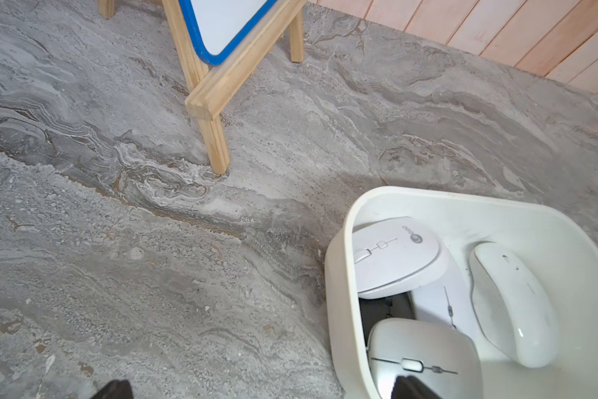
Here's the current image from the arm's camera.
Q: What movement along the gripper's own three axes takes its tips to the wooden easel (meters)? Leave out the unit. Positive means right and up and forward.
A: -0.03, 0.09, 0.15
Q: What is the fingertip distance to the silver mouse near (418, 349) (meters)? Leave out the unit.
A: 0.14
Q: Is the white mouse near (516, 316) left or right of the robot hand?
A: right
Q: Along the gripper's pointing direction, how far is the fingertip plane from the white mouse near (516, 316) (meters)? Leave out the unit.
A: 0.12
